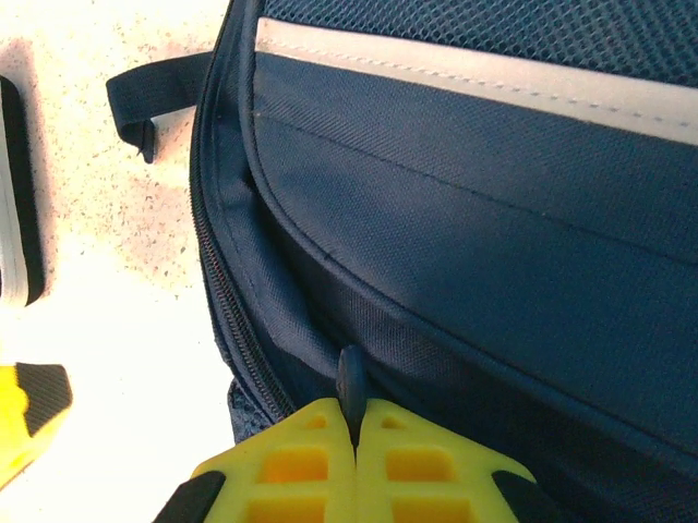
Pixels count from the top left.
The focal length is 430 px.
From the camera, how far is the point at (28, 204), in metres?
0.294 metres

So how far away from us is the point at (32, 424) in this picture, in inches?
5.3 inches

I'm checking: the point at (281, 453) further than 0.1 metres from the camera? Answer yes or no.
no

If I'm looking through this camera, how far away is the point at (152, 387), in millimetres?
249 millimetres

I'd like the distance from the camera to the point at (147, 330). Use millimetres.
251 millimetres

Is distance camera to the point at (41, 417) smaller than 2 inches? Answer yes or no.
no

